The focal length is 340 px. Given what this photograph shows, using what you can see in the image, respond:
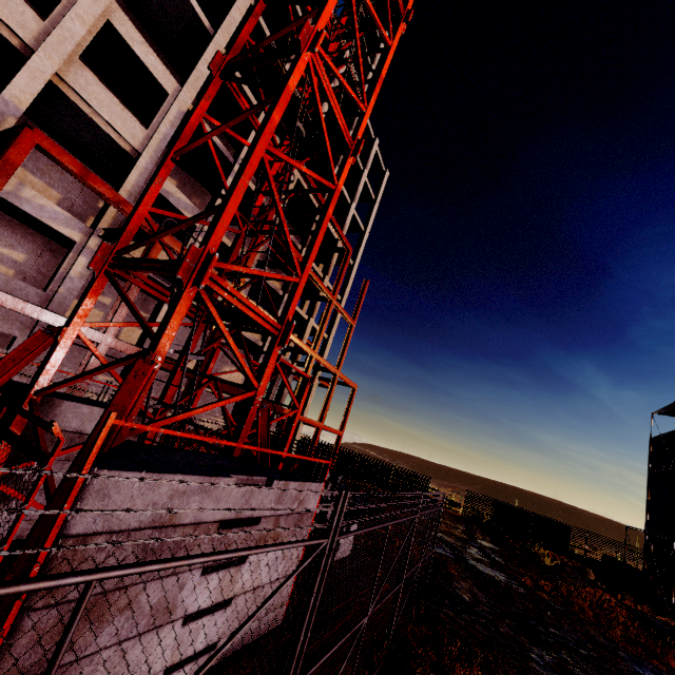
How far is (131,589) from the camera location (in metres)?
3.16

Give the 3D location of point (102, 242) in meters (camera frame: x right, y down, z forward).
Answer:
(-4.11, -1.67, 5.92)

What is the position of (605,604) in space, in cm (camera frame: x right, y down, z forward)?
(1149, 1145, 1445)

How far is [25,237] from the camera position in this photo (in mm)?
14688

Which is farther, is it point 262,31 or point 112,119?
point 262,31

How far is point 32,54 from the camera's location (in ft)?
36.4

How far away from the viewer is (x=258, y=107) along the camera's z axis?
6.18 metres

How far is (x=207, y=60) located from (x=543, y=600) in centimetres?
2752

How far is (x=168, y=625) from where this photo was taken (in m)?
3.62

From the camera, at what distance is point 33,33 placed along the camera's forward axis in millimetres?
11047

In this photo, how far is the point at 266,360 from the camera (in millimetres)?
6691

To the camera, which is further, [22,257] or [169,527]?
[22,257]

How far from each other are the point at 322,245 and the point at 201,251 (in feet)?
91.4

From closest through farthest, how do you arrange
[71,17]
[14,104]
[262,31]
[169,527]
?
[169,527]
[14,104]
[71,17]
[262,31]

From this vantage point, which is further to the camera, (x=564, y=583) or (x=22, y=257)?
(x=564, y=583)

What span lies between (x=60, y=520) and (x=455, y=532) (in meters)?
25.3

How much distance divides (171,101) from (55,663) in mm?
19531

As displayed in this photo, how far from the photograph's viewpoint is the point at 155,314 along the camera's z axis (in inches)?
640

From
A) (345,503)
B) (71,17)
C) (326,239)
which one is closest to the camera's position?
(345,503)

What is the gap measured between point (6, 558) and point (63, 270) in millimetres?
11007

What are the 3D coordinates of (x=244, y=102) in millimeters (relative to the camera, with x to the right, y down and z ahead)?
(-2243, -5639, 8109)

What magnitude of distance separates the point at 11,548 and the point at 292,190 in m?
8.21

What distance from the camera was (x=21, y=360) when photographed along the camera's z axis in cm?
532
